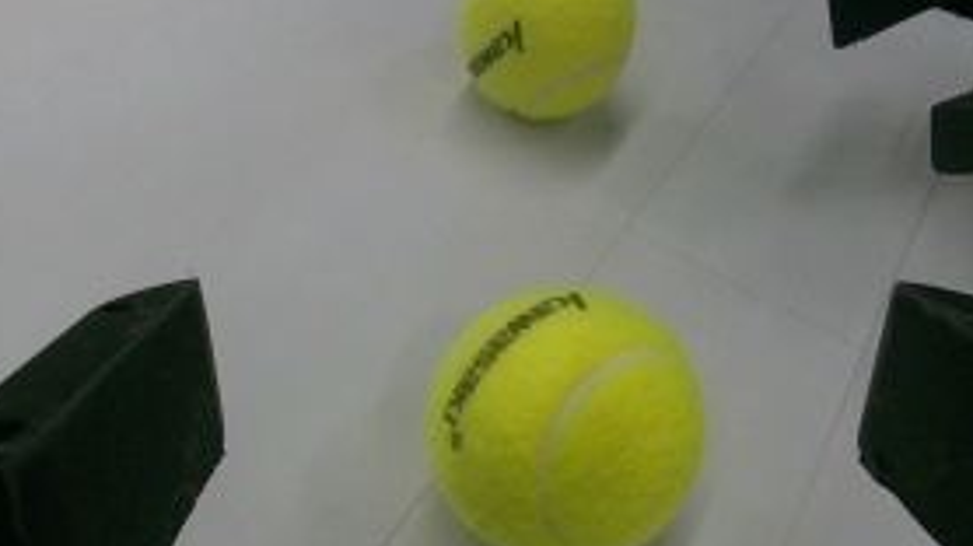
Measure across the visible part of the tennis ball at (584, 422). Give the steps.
True size ≈ 6.2 cm
Edge pixels: (428, 445), (701, 406)
Size in the image = √((701 - 428)² + (445 - 406)²) = 276 px
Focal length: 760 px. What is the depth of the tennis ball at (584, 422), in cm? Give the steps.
Distance = focal length × true size / size in the image = 760 × 6.2 / 276 = 17.1 cm
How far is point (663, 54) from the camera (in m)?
0.344
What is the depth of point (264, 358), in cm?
22.7
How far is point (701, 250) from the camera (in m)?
0.274
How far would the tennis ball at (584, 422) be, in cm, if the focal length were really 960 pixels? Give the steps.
Distance = focal length × true size / size in the image = 960 × 6.2 / 276 = 21.6 cm
